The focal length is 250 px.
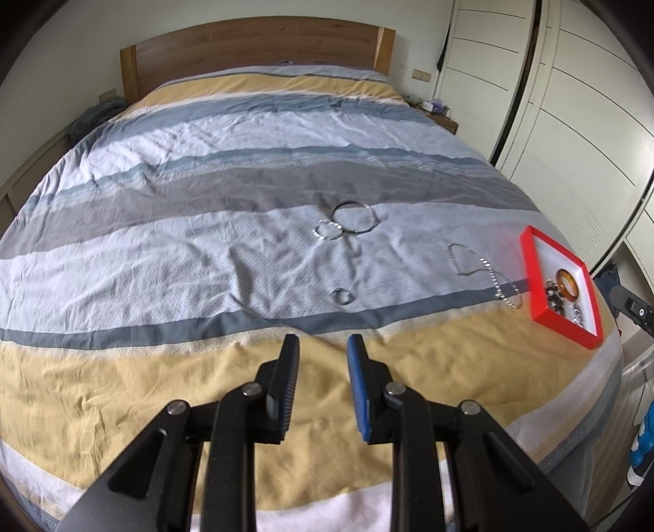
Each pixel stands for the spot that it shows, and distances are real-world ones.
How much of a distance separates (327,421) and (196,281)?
0.668 ft

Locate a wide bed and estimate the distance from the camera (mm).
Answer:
[204,253], 291 mm

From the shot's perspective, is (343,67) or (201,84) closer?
(201,84)

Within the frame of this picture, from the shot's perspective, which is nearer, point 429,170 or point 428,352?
point 428,352

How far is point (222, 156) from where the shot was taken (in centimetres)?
47.2

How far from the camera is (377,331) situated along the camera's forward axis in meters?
0.256

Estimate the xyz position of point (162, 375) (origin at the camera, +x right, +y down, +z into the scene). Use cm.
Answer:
(-15.5, 9.6, 19.3)

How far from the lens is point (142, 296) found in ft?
0.793

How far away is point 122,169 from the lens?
43.8cm

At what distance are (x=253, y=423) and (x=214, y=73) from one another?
1537 millimetres

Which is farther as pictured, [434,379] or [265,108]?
[265,108]

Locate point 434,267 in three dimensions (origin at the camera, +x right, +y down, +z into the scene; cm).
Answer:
(15.1, -1.2, 31.8)

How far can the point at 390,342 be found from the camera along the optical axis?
0.249 m

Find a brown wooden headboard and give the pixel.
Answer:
(253,49)

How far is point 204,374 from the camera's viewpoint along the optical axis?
20.1 cm

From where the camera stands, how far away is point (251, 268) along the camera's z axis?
289mm

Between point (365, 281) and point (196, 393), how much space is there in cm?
22.0

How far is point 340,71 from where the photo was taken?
1101 mm

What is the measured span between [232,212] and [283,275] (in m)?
0.141
